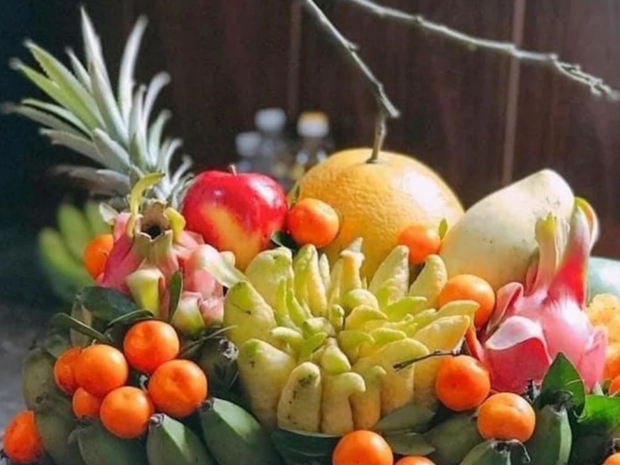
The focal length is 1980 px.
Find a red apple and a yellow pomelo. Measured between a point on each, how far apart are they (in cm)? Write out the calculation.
Red apple: pixel (235, 211), depth ≈ 150.3 cm
Yellow pomelo: pixel (378, 199), depth ≈ 152.9 cm
Offset across the image ≈ 11.0 cm
Depth offset = 152.9 − 150.3 = 2.6 cm
Total distance = √(offset across the image² + depth offset²) = √(11.0² + 2.6²) = 11.3 cm
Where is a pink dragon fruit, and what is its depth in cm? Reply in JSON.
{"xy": [546, 310], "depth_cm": 142.0}
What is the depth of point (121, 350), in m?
1.399
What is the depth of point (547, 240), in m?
1.440
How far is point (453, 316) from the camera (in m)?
1.384
